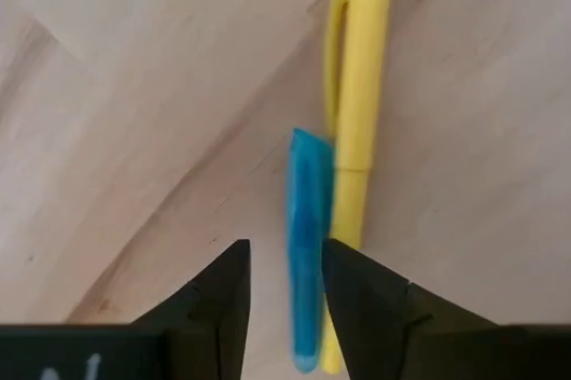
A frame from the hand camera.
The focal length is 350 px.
Which is nearer the gripper, the blue marker at [307, 242] or the yellow marker at [357, 128]? Tell me briefly.
The blue marker — that one's closer.
